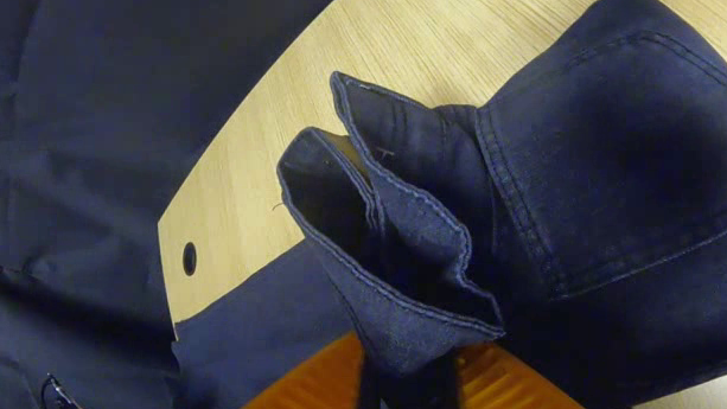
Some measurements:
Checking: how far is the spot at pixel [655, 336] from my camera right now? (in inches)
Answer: approximately 4.4 in
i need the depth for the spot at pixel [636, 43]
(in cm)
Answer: approximately 12.1 cm
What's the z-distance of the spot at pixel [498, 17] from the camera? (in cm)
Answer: approximately 24.2 cm
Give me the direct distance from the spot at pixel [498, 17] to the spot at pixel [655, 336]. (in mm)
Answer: approximately 261 mm
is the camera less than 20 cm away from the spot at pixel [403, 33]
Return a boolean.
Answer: false
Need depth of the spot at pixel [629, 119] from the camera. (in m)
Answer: approximately 0.125 m
